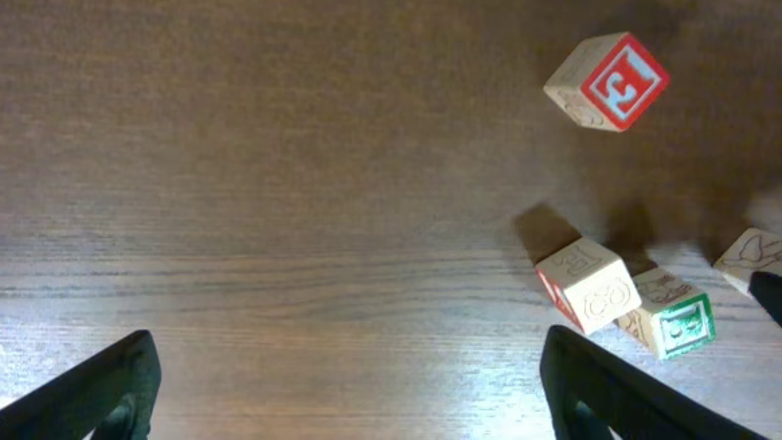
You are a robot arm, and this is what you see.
> For someone facing the camera, would it be right to tell them the red-lettered cube located at (607, 82) is on their left compared to the pale beige block located at (753, 256)?
no
> Which word wrongly describes where the pale beige block located at (753, 256) is relative to the red-lettered cube located at (607, 82), right or left?
left
